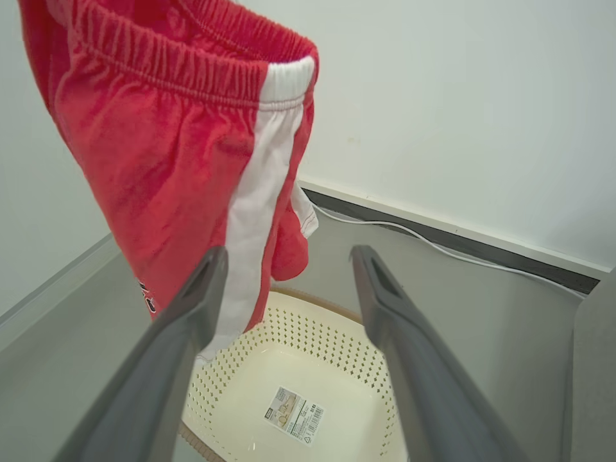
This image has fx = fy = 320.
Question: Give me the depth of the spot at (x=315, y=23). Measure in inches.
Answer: Around 21.6 in

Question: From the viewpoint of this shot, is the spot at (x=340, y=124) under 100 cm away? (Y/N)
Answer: Y

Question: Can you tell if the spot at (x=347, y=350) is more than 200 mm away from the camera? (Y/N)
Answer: Y

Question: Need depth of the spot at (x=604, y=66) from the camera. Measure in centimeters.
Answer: Around 39.7 cm

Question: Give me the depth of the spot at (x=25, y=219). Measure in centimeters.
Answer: Around 45.7 cm

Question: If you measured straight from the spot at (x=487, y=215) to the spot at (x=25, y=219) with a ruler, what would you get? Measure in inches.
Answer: Around 30.5 in

